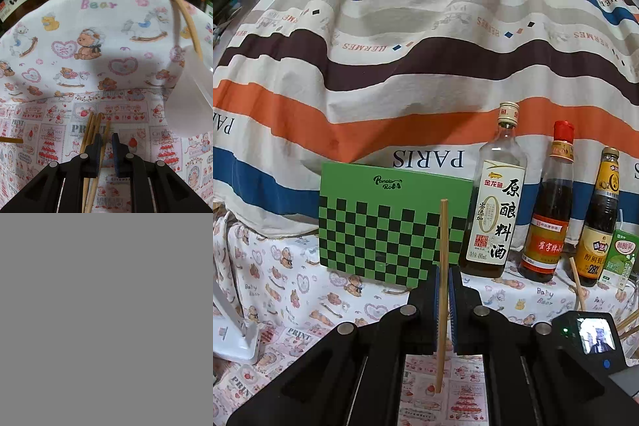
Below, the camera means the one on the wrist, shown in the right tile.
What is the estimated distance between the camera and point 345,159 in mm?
288

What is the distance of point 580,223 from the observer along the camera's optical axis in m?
0.273

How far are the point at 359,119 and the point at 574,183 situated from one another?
0.366 metres

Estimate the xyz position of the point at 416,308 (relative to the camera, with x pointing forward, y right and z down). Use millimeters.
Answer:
(78, -5, 40)

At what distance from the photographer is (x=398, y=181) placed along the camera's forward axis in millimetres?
206

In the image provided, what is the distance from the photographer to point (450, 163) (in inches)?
13.42

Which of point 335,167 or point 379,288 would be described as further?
point 379,288

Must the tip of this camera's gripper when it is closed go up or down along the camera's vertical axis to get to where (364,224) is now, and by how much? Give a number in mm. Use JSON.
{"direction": "up", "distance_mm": 26}

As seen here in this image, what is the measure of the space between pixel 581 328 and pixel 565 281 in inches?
6.69

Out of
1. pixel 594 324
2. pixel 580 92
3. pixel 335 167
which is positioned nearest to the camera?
pixel 594 324

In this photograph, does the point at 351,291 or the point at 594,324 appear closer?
the point at 594,324

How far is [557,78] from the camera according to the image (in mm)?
247

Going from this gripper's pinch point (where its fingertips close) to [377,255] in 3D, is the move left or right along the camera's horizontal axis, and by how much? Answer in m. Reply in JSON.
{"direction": "left", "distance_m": 0.066}

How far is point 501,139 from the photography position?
0.824ft

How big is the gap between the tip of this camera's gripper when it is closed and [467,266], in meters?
0.162

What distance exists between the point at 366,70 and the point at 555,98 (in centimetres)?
33.2

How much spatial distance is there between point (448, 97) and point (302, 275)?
14.22 inches

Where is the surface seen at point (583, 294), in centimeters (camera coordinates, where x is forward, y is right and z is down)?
(23.3, 25.5, 13.3)

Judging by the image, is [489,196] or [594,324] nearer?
[594,324]

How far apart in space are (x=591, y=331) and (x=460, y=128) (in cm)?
35.1

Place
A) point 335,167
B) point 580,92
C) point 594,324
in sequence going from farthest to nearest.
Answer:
point 580,92 → point 335,167 → point 594,324

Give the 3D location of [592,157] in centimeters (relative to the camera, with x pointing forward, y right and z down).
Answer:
(24.4, 27.9, -9.7)

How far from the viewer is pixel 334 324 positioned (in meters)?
0.276

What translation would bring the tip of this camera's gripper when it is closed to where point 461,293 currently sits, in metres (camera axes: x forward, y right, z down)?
(-0.039, 0.007, 0.000)

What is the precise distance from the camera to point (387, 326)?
66 millimetres

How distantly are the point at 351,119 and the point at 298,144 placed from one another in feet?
0.314

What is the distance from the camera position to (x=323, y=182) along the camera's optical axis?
0.214 metres
